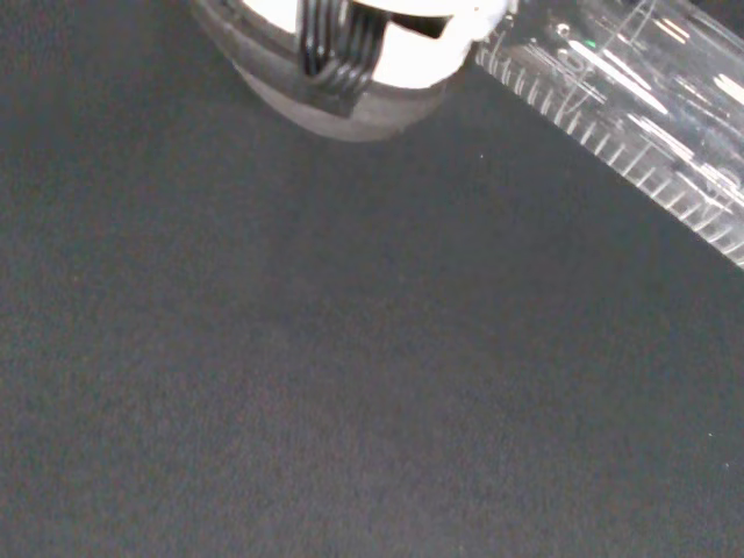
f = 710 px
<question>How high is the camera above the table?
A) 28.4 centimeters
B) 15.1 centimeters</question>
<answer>A</answer>
